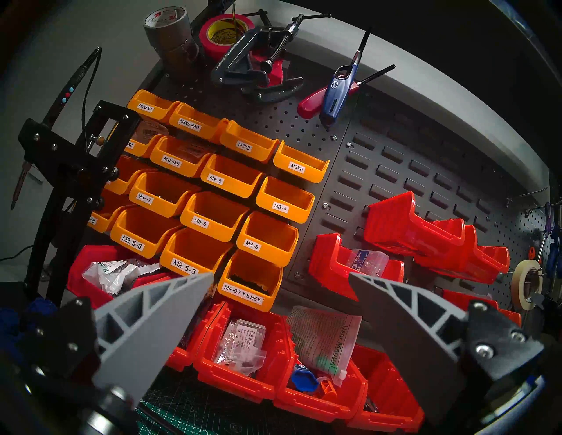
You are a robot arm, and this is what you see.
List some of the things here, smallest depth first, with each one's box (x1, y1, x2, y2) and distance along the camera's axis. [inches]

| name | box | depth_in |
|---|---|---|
| red plastic bin | [166, 302, 224, 372] | 8.4 |
| red plastic bin | [273, 360, 367, 422] | 9.2 |
| red plastic bin | [67, 245, 180, 309] | 9.3 |
| red plastic bin | [193, 300, 296, 403] | 9.6 |
| red plastic bin | [346, 345, 425, 432] | 9.9 |
| blue plastic cap | [290, 364, 319, 392] | 10.0 |
| green cutting mat | [137, 367, 334, 435] | 10.3 |
| clear plastic bag | [82, 259, 160, 295] | 10.6 |
| red plastic bin | [309, 233, 404, 301] | 10.8 |
| red plastic bin | [414, 225, 510, 284] | 11.4 |
| clear plastic bag | [213, 319, 267, 376] | 11.7 |
| clear plastic bag | [287, 306, 362, 386] | 12.1 |
| silver duct tape roll | [144, 6, 193, 57] | 12.3 |
| red plastic bin | [364, 191, 465, 258] | 12.9 |
| orange plastic bin | [88, 190, 134, 233] | 12.9 |
| blue screwdriver | [319, 27, 371, 129] | 13.9 |
| red plastic bin | [442, 289, 521, 327] | 14.4 |
| red tape roll | [199, 14, 255, 62] | 15.5 |
| orange plastic bin | [105, 155, 157, 195] | 15.8 |

